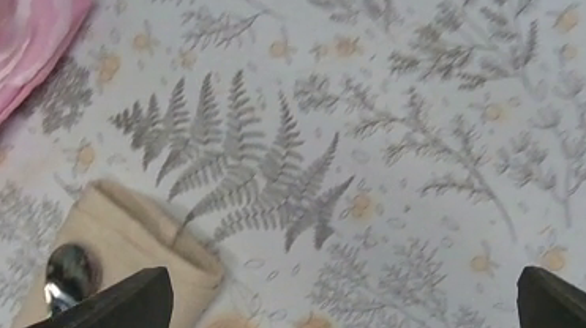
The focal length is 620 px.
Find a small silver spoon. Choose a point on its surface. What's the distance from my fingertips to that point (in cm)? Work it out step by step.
Where the fingertips would meet: pixel (342, 282), depth ≈ 14.9 cm
Small silver spoon: pixel (71, 278), depth ≈ 36.0 cm
Forward = object depth - fingertip depth = 36.0 - 14.9 = 21.1 cm
Right of the fingertips ≈ -16.0 cm
Down from the fingertips ≈ 2.5 cm
Total distance = √(forward² + right² + down²) = √(21.1² + (-16.0)² + 2.5²) = 26.6 cm
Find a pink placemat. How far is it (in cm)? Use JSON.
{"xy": [33, 7], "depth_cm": 36.8}
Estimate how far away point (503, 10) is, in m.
0.36
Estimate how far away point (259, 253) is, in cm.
38.1
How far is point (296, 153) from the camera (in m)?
0.38
